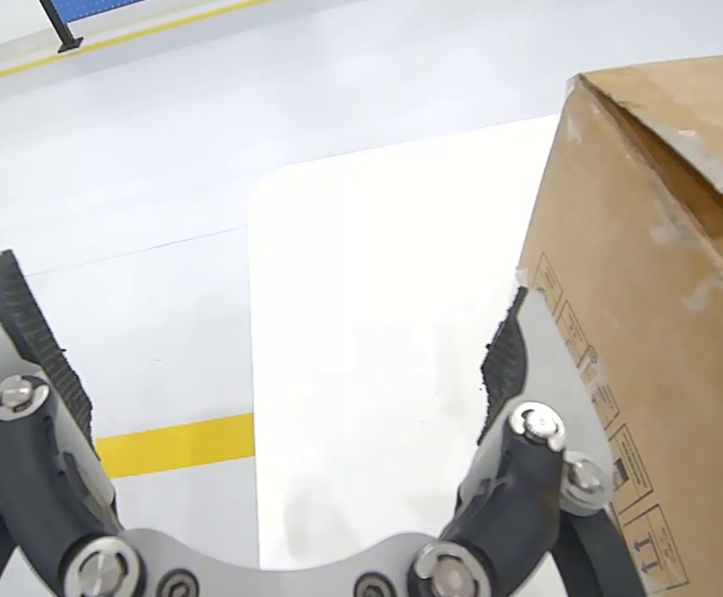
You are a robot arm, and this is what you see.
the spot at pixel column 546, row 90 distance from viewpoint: 173 cm
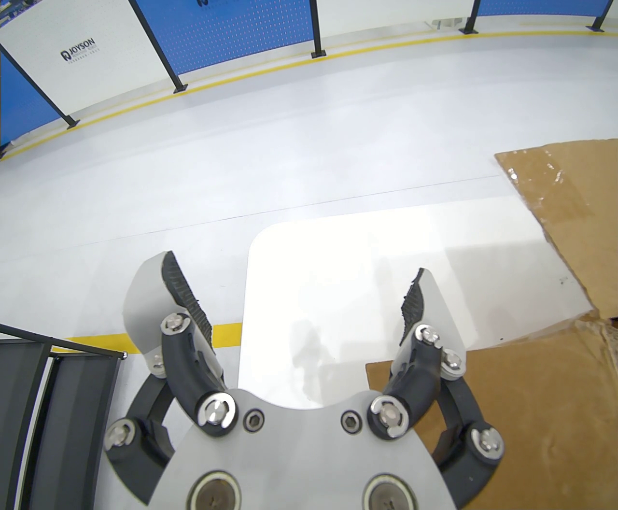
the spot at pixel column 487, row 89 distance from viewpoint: 156 cm
